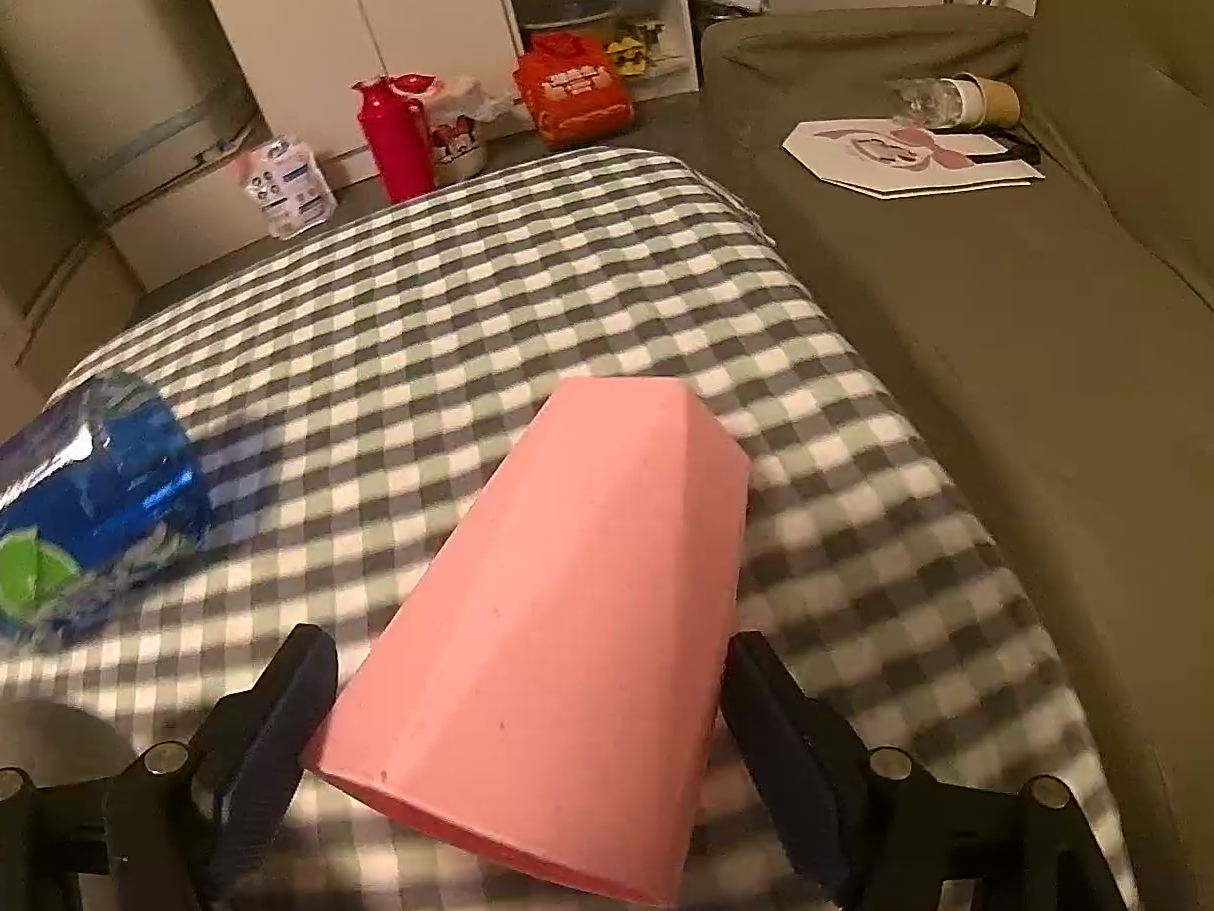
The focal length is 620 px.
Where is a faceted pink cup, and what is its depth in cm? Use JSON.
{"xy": [561, 651], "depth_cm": 8.7}
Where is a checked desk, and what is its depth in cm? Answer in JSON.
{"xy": [631, 322], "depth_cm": 20.8}
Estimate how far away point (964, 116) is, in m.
0.583
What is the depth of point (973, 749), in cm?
10.3
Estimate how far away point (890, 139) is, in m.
0.610
